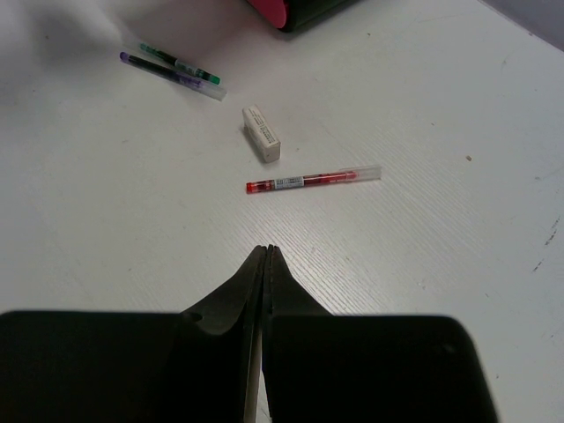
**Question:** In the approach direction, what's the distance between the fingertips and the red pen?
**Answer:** 16.9 cm.

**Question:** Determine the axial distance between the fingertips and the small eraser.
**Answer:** 20.2 cm.

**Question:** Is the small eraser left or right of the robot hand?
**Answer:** Left.

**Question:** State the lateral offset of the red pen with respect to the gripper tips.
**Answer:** Right 3.4 cm.

